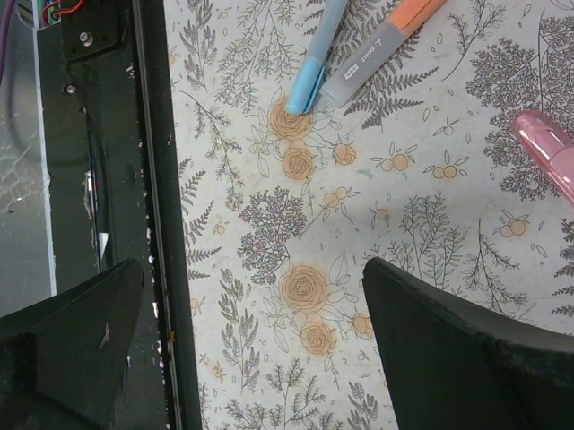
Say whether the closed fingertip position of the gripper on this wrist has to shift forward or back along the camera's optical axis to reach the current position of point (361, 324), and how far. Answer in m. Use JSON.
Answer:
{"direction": "forward", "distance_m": 0.166}

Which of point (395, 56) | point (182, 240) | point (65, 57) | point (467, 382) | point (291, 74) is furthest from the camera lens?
point (65, 57)

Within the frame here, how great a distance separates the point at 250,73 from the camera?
349 mm

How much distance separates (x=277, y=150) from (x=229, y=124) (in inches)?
2.10

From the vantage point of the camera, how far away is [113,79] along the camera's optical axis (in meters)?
0.39

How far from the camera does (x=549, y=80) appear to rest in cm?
29.2

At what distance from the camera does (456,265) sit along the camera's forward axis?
300 mm

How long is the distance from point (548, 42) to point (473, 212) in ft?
0.43

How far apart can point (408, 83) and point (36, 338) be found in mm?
311

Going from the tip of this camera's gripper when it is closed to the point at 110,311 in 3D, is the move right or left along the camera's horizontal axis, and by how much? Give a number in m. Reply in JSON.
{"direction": "left", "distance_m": 0.039}

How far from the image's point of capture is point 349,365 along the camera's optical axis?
0.32 m

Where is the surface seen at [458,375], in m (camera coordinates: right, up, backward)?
(0.035, -0.033, -0.083)

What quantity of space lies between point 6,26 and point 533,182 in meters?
0.55

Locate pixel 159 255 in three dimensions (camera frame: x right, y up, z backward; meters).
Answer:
(-0.124, -0.040, -0.366)

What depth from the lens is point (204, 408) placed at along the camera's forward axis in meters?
0.34

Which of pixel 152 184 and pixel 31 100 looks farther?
pixel 31 100

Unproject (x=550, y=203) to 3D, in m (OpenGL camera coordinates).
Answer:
(0.185, 0.008, -0.288)

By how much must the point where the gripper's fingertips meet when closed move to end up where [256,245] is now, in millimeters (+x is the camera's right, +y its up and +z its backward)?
(-14, -6, -192)

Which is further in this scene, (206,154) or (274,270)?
(206,154)

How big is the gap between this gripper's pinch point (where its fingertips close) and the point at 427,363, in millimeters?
72

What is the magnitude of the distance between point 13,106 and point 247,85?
28.6cm

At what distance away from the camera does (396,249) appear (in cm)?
31.1

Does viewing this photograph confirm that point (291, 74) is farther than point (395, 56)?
Yes

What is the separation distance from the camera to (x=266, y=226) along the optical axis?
338 millimetres

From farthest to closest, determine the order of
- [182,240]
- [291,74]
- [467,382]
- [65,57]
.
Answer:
[65,57] > [182,240] > [291,74] > [467,382]

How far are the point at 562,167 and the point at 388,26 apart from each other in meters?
0.16

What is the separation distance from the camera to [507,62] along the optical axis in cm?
29.9
